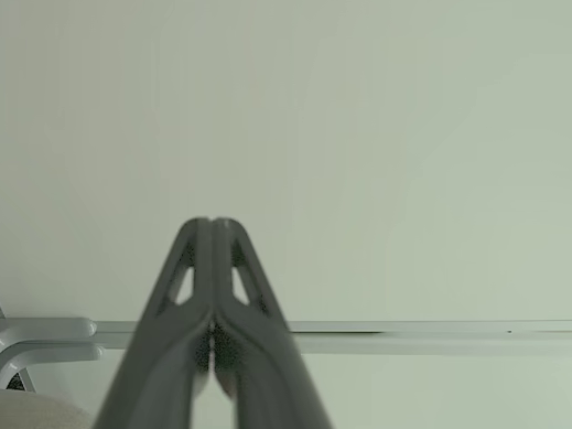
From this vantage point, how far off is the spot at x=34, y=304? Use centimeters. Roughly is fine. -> Roughly 82 cm.
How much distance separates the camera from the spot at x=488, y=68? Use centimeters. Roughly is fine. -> About 61 cm from the camera.
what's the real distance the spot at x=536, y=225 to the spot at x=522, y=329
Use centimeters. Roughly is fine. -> 20 cm
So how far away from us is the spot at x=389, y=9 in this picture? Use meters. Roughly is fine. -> Somewhere near 0.57 m.
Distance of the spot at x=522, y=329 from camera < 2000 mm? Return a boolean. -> true
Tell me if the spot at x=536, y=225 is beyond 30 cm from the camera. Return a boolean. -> true
